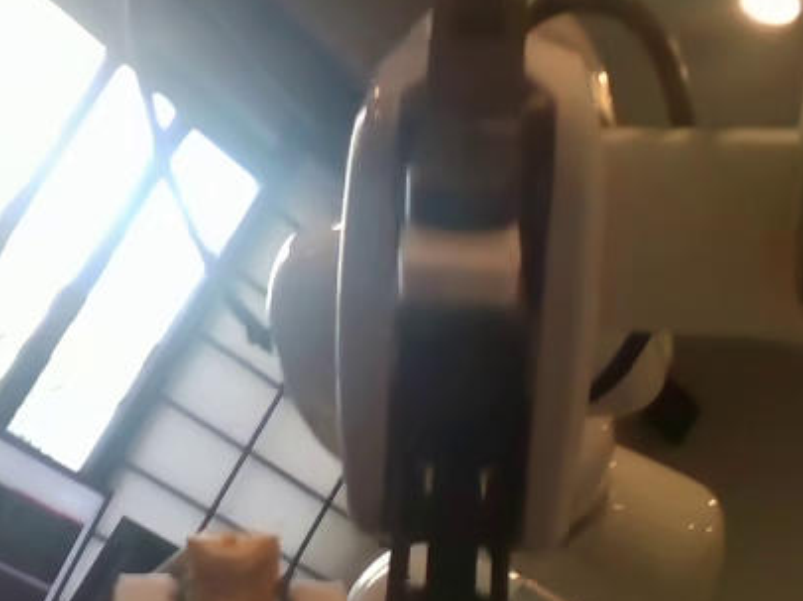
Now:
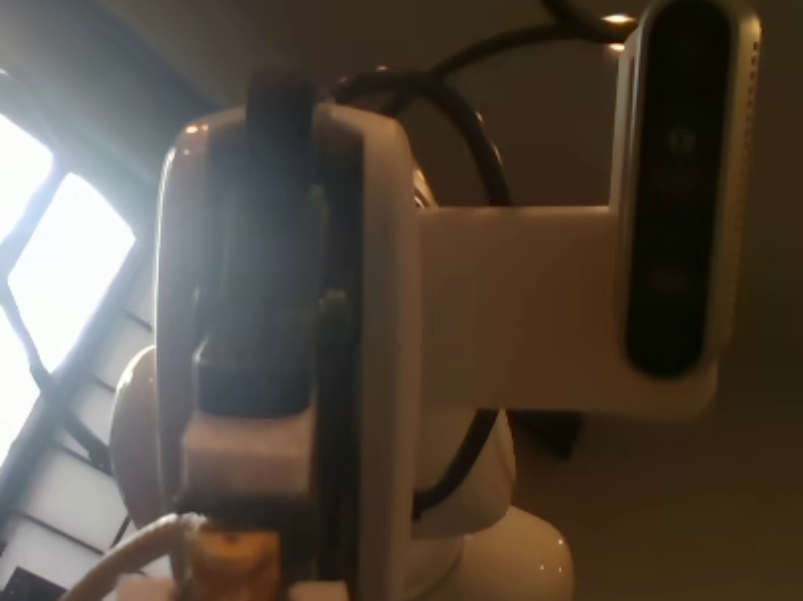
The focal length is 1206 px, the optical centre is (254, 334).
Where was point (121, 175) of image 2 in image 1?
[244, 135]
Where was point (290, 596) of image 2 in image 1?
on the gripper
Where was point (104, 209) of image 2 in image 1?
[221, 169]
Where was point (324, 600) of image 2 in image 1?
on the gripper
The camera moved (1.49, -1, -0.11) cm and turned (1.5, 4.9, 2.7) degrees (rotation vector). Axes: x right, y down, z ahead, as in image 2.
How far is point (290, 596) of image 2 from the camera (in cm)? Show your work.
Same point in image 1: it moves with the camera, so can't triangulate
Depth ≈ 12.8 cm
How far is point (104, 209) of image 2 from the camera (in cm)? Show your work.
Same point in image 1: (221, 169)
Lens distortion: small
With the camera's turn undone = (221, 169) rotated by (-1.5, -4.9, -2.7) degrees = (111, 204)
Parallax in x = 111 - 104 = 7 px, too small to triangulate
Depth ≈ 326.6 cm
